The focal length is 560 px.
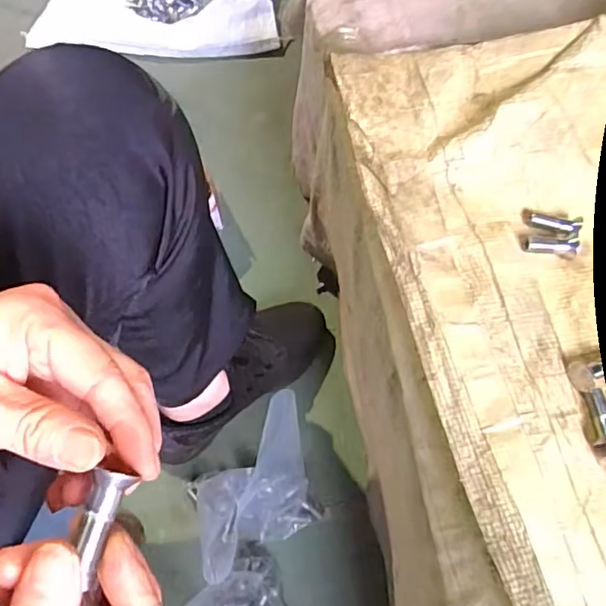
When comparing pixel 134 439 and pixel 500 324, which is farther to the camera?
pixel 500 324

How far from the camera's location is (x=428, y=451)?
363 millimetres

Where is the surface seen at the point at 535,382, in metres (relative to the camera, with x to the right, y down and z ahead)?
(0.146, 0.050, 0.348)

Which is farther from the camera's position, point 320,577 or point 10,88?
point 320,577

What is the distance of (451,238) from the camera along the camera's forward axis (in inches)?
14.99

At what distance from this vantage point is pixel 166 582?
56.7cm

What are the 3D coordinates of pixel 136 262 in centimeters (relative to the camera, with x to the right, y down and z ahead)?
(-9.7, -2.4, 32.3)

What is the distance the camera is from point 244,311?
1.722ft

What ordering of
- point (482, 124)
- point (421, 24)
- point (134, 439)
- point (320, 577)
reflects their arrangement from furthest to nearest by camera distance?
point (320, 577) > point (421, 24) > point (482, 124) > point (134, 439)

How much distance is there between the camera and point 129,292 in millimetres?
333

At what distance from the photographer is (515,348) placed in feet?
1.170

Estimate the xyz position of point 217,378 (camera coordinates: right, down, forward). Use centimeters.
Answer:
(-8.3, 7.3, 54.2)

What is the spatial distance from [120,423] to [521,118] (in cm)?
35.1

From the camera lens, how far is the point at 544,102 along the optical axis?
1.326ft

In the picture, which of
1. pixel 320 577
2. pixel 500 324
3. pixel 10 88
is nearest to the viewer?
pixel 10 88

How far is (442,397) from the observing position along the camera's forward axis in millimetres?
343

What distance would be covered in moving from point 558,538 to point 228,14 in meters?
0.874

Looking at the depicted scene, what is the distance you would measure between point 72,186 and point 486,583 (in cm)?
31.7

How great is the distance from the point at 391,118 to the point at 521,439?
244 millimetres

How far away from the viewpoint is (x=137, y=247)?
1.044 ft

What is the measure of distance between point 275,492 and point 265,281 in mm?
272

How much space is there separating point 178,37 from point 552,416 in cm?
80.5

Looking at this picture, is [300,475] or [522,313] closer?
[522,313]
